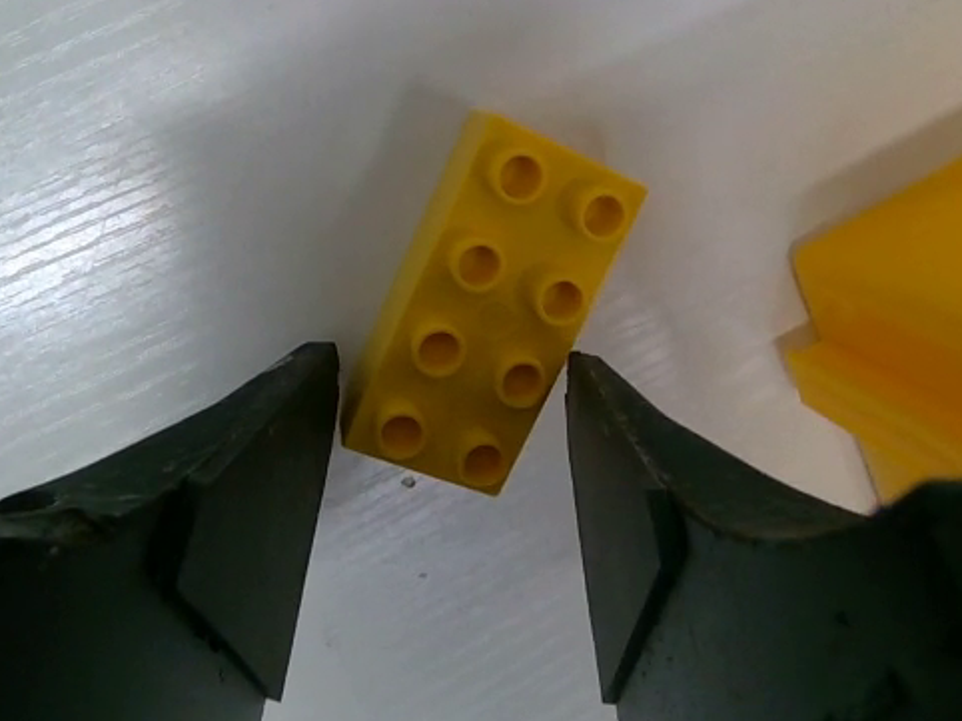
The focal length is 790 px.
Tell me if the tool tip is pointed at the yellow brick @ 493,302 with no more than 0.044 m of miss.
Yes.
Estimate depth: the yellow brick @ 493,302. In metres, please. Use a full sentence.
From the viewpoint of this photo, the yellow brick @ 493,302 is 0.135 m away.
